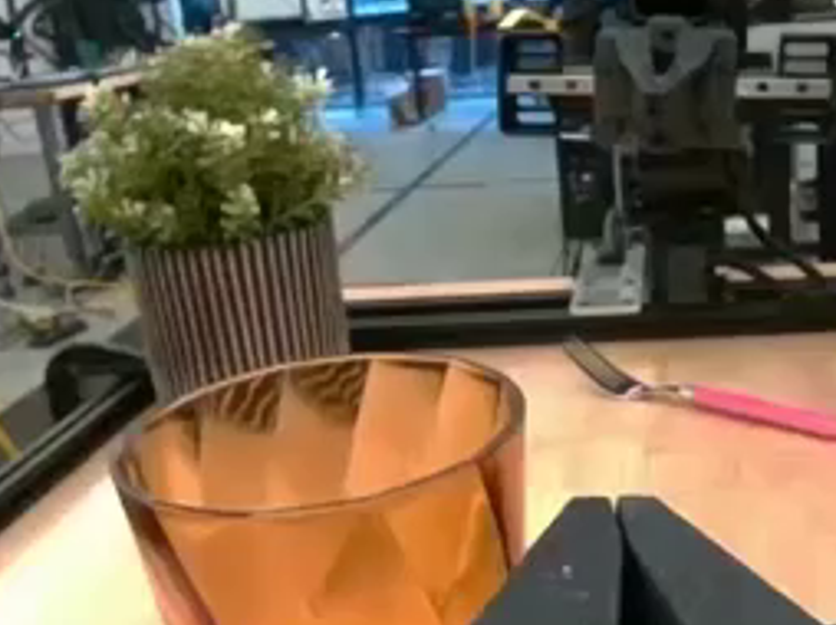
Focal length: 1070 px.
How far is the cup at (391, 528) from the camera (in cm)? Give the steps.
True span ≈ 7.6 cm
Opposite edges: (163, 609), (520, 483)
Span in the image = √((520 - 163)² + (609 - 483)²) = 379 px
Distance from the camera = focal length · true span / span in the image = 1070 · 7.6 / 379 = 21.5 cm
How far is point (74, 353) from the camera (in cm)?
72.6
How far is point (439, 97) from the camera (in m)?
5.322
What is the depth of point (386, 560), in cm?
20.2
